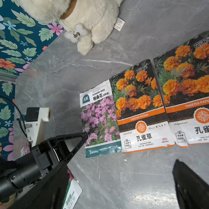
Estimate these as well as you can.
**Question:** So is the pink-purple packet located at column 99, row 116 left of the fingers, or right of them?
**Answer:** left

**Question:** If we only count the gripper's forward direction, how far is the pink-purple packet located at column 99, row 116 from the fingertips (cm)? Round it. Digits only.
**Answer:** 21

